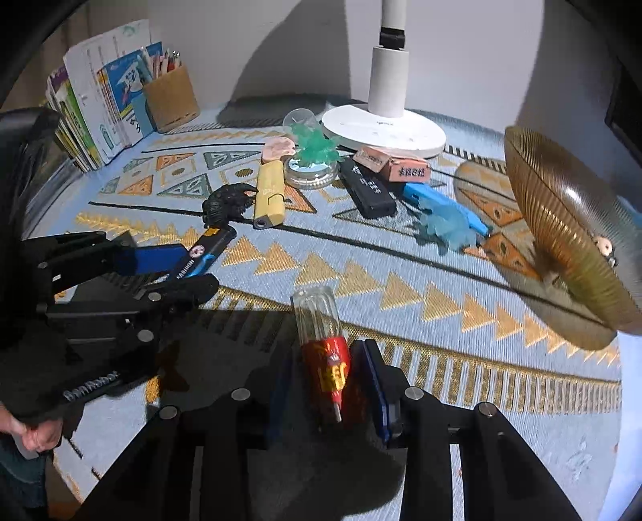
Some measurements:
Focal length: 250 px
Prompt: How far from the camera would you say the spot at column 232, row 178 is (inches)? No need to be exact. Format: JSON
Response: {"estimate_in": 9}

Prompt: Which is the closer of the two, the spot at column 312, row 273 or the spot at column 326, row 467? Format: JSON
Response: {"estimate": "spot at column 326, row 467"}

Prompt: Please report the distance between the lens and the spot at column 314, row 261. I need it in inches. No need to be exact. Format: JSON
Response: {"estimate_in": 6}

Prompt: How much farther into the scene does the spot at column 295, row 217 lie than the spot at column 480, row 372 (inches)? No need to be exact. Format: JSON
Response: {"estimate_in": 3}

